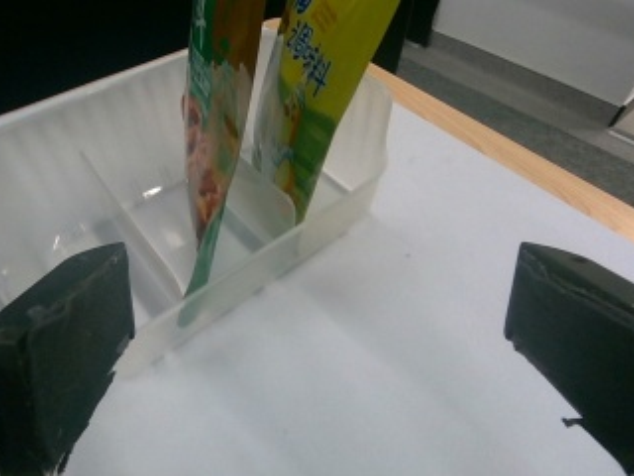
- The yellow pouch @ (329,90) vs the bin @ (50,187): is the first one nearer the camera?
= Yes.
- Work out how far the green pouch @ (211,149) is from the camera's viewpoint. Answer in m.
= 0.201
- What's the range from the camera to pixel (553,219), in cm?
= 32.9
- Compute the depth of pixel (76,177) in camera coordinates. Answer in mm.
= 279
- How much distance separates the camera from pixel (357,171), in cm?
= 32.5
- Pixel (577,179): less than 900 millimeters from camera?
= Yes.
